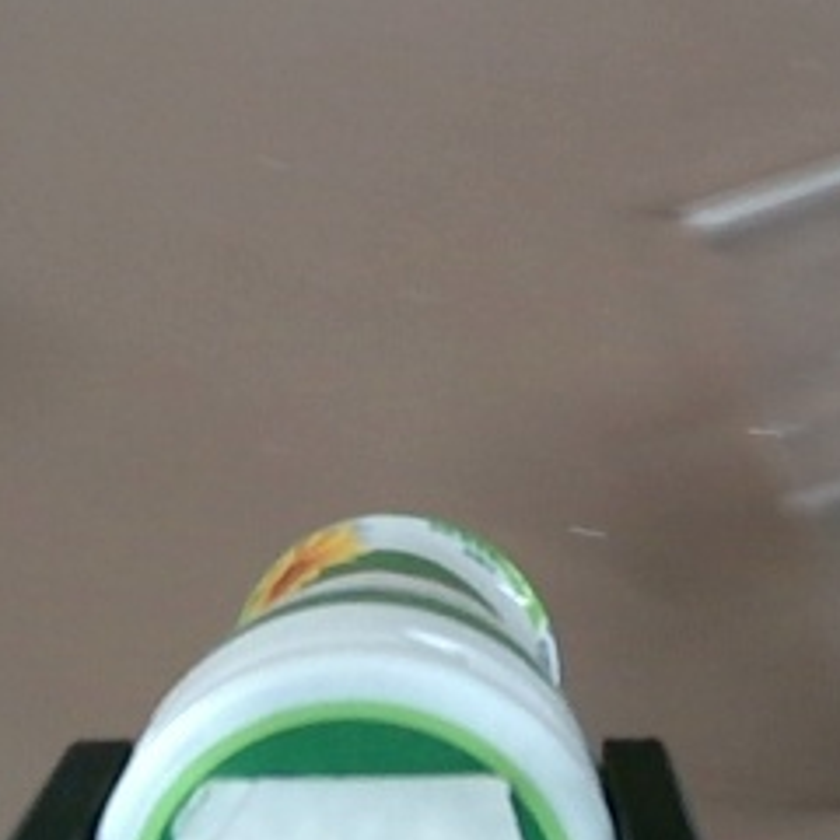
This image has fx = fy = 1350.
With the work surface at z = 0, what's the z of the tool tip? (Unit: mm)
331
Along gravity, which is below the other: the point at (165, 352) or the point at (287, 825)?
point at (165, 352)
